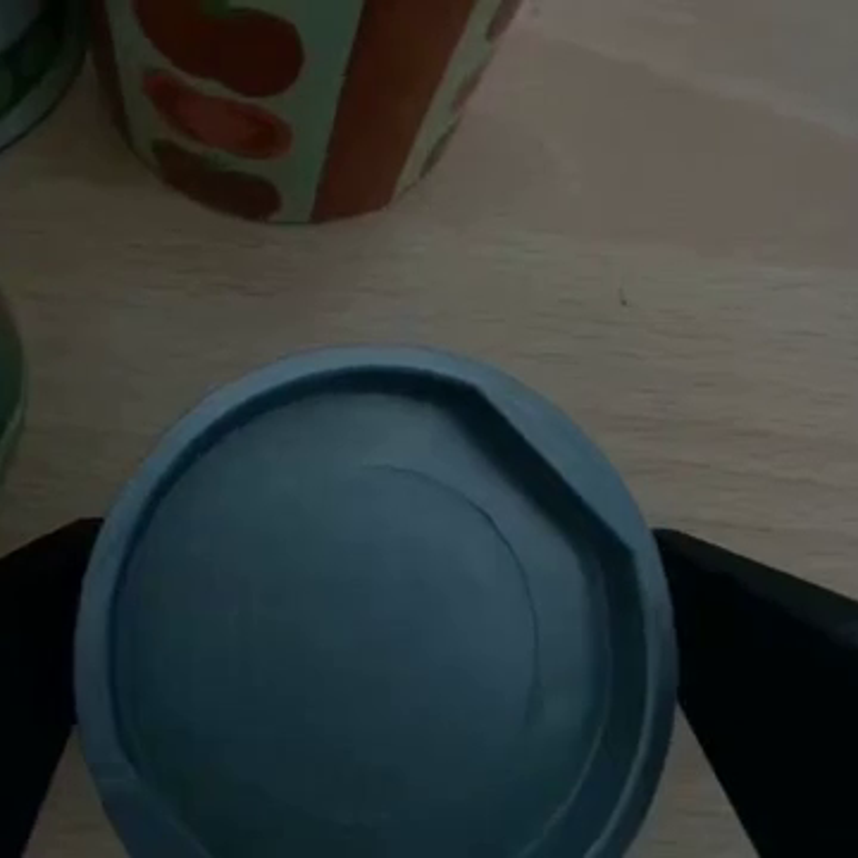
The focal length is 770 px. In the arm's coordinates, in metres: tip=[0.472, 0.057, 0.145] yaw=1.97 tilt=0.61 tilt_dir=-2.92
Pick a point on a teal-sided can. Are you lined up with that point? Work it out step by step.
Teal-sided can: at (375, 618)
Spot straight below the gripper: (391, 570)
Offset right in the picture ≈ -0.005 m
Offset up in the picture ≈ -0.008 m
Picture right, in the arm's axes = (cos(yaw), sin(yaw)) = (cos(1.97), sin(1.97)) = (-0.389, 0.921)
Picture up, in the arm's axes = (-sin(yaw), cos(yaw)) = (-0.921, -0.389)
Move = offset right × picture right + offset up × picture up = -0.005 × (-0.389, 0.921) + (-0.008) × (-0.921, -0.389) = (0.009, -0.001) m
Target = tip + move = (0.472, 0.057) + (0.009, -0.001) = (0.481, 0.056) m
Length of the move = √(0.009² + (-0.001)²) = 0.009 m
Lined up (within 0.02 m)? 0.009 < 0.02, so yes
